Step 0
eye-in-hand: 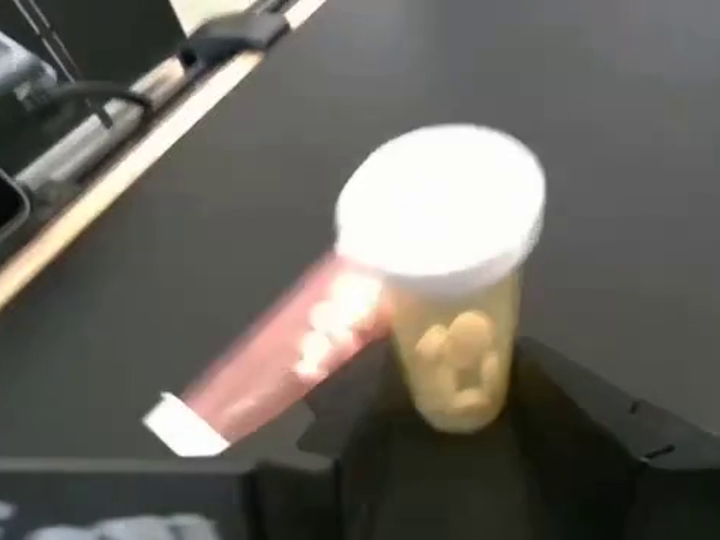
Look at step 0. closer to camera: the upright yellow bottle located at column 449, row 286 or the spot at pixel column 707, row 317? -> The upright yellow bottle located at column 449, row 286
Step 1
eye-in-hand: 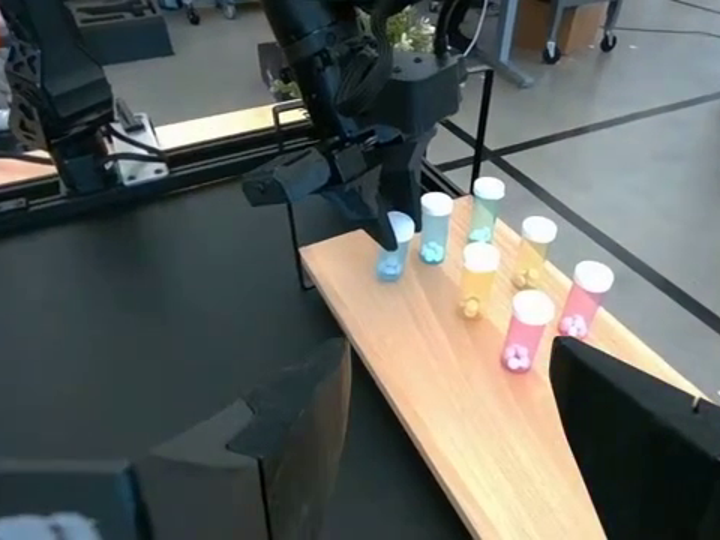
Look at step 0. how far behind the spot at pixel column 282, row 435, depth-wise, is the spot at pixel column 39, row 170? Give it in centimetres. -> About 12.9 cm
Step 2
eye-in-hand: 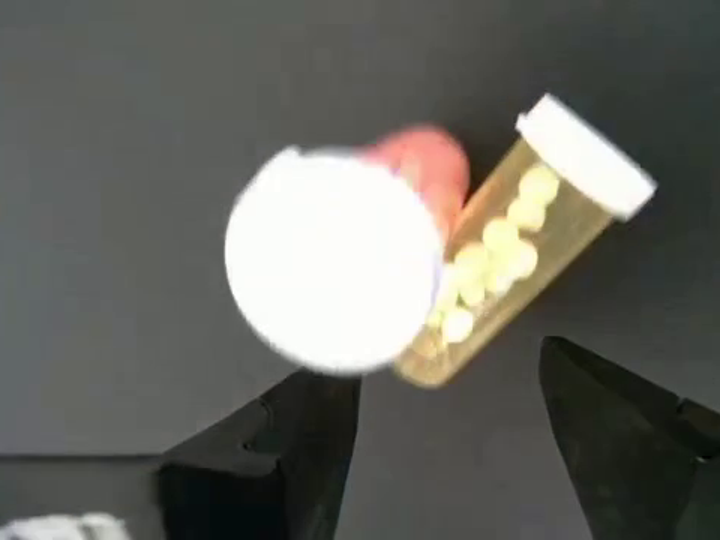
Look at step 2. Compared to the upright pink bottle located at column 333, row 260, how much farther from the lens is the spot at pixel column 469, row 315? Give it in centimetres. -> About 4.0 cm
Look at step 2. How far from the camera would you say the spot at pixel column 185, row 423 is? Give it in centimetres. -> About 17.5 cm
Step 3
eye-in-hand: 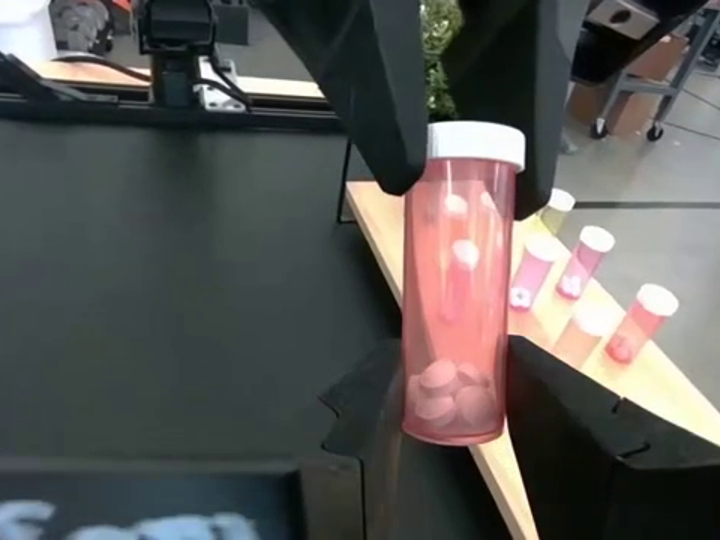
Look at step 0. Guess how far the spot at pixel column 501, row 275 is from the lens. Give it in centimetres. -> About 6.9 cm
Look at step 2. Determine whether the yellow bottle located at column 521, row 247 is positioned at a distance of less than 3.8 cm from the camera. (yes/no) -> No
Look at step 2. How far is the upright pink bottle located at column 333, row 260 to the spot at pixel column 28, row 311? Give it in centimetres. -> About 15.9 cm
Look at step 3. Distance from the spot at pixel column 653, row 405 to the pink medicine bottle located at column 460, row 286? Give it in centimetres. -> About 30.9 cm
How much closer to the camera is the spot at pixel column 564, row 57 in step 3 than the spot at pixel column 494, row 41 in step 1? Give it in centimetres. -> 305.1 cm
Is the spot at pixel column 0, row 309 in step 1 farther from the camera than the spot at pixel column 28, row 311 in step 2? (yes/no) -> Yes
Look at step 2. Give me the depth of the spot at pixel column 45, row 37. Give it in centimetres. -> About 13.1 cm
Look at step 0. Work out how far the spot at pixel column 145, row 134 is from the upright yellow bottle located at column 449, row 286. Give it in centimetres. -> About 19.3 cm
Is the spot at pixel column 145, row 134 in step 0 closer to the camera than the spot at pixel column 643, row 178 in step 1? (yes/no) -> Yes
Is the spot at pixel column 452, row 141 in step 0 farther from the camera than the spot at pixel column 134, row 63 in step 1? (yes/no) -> No
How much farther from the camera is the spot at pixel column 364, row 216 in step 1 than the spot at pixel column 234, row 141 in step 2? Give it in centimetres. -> 23.2 cm
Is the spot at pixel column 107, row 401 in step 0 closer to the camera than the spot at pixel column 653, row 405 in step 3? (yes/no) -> Yes
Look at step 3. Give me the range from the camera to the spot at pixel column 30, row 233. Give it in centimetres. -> About 43.5 cm
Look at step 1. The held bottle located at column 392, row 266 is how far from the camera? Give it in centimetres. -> About 40.6 cm
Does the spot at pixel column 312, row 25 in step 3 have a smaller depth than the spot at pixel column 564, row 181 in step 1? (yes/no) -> Yes
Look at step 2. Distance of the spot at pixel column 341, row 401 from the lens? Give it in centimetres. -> About 8.4 cm
